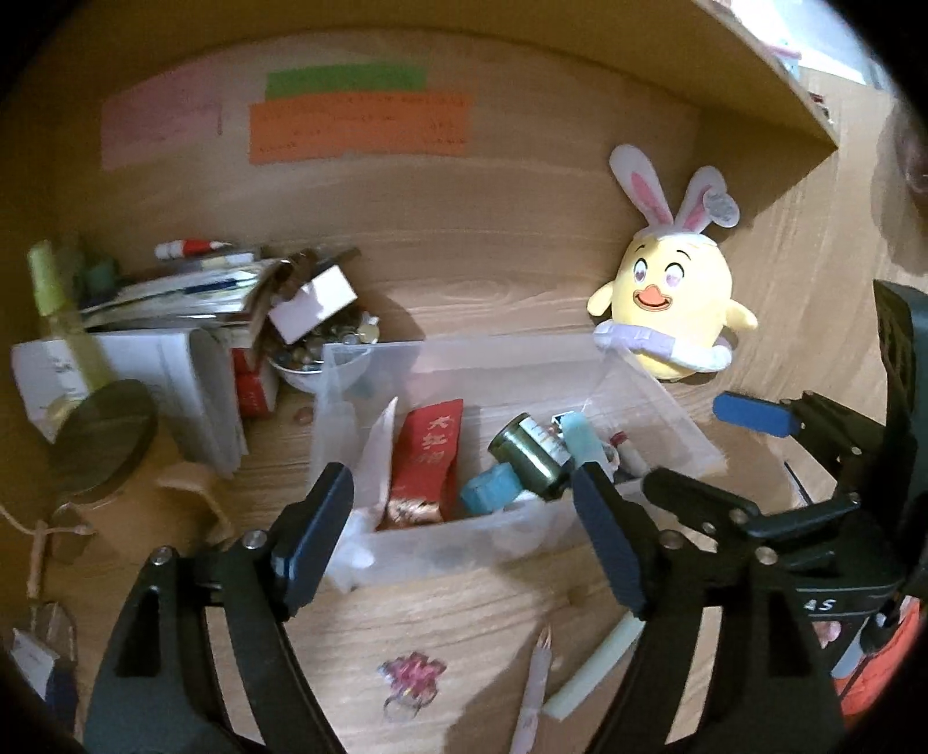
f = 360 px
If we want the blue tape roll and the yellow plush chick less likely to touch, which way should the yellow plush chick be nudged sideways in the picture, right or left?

Right

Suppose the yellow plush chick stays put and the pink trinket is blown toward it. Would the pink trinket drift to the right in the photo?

Yes

